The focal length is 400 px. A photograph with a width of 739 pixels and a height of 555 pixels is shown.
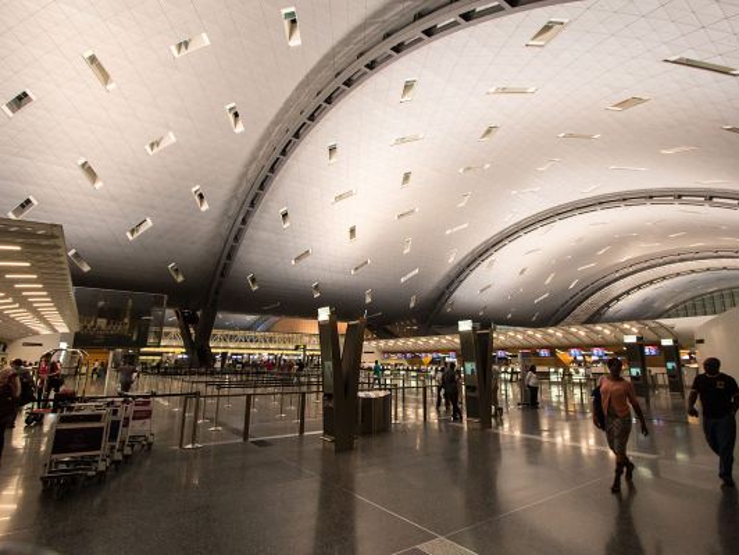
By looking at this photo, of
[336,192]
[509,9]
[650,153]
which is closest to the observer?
[509,9]

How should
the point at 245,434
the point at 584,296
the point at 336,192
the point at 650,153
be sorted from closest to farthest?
the point at 245,434
the point at 650,153
the point at 336,192
the point at 584,296

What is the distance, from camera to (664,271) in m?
47.2

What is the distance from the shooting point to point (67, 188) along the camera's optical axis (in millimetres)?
20187

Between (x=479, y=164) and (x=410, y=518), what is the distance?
21885 mm

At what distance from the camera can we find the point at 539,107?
17249 mm

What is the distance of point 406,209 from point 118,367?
19.6m

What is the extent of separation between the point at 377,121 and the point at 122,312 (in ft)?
74.3

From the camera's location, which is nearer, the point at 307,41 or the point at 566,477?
the point at 566,477

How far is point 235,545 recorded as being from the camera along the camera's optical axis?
348 cm

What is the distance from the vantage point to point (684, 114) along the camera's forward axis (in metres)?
14.6

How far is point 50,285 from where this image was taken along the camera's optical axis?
41.5ft

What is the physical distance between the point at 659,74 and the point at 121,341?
109ft

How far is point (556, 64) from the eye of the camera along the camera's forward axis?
14.4 metres

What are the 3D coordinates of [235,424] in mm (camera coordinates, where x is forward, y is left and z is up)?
(9641, 3157, -3477)

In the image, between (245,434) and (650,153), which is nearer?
(245,434)

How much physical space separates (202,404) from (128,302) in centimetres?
1953

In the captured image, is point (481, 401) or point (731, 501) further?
point (481, 401)

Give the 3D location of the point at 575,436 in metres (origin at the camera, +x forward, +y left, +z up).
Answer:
(8.18, -4.26, -3.27)

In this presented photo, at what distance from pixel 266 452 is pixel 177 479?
1743mm

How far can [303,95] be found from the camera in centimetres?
1741

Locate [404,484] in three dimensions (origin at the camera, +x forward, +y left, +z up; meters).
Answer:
(5.12, -0.45, -2.63)

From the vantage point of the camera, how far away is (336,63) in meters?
15.9
